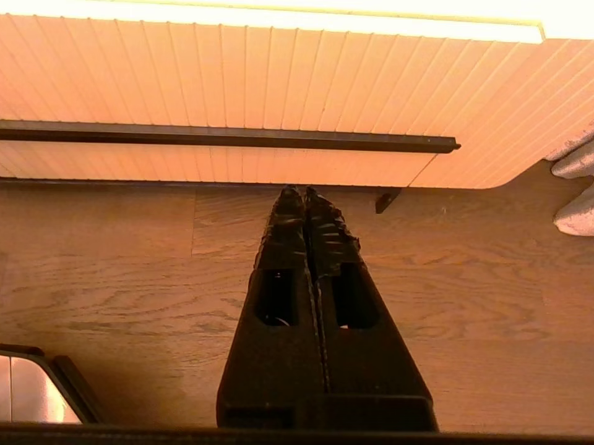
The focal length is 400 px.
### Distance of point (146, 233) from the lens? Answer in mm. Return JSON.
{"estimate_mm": 679}

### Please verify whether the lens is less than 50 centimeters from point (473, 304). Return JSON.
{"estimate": false}

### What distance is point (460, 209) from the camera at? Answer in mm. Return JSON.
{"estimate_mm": 782}

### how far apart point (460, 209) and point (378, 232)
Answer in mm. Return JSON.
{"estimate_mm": 168}

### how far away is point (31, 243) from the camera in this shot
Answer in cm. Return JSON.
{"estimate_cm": 65.4}

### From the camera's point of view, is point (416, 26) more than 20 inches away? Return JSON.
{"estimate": false}

